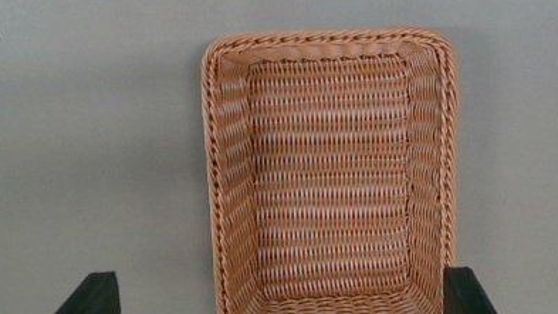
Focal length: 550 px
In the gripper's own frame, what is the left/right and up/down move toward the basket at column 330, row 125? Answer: right 0.027 m, down 0.039 m
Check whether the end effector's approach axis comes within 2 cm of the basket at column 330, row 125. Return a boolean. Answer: false
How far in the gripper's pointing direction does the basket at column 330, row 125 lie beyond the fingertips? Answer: 0.422 m
